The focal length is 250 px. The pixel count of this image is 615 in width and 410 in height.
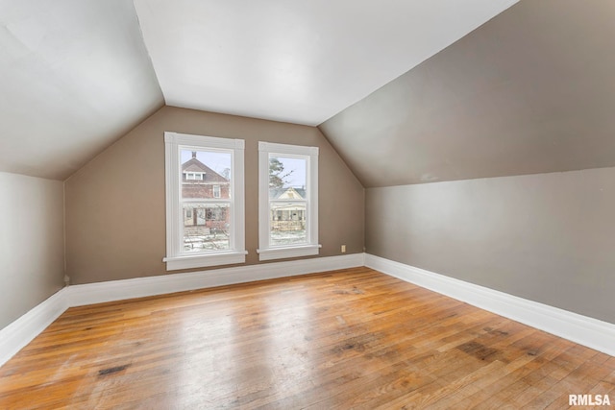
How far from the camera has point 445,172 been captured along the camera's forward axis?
3.14m

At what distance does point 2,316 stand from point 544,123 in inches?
172

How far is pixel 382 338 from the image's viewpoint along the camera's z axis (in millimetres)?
2189

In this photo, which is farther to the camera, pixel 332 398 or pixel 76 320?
pixel 76 320

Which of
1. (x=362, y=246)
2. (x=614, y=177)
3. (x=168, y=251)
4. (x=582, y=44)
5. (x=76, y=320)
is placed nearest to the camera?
(x=582, y=44)

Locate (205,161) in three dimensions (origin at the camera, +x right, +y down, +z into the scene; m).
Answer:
(-1.41, -0.60, 3.50)

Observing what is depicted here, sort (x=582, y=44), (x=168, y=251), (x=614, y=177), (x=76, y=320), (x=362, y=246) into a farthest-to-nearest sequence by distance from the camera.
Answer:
(x=362, y=246)
(x=168, y=251)
(x=76, y=320)
(x=614, y=177)
(x=582, y=44)

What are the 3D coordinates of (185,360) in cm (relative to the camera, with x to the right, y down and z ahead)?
(-91, 116, 189)

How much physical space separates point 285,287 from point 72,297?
2415 mm

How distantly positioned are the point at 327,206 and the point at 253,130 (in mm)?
1697

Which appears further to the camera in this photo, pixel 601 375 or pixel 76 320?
pixel 76 320

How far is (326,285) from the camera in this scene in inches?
139

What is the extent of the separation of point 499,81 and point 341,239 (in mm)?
3053

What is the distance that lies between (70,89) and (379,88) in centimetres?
262

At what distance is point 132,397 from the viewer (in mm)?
1529

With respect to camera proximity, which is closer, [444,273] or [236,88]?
[236,88]

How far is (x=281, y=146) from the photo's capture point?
12.7 feet

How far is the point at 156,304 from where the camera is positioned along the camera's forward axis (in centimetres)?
288

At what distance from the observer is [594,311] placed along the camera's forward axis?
6.81 feet

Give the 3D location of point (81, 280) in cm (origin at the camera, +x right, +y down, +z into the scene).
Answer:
(-258, 86, 288)

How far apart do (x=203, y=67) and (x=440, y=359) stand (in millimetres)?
3138

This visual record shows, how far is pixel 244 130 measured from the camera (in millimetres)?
3633

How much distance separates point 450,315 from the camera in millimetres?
2639
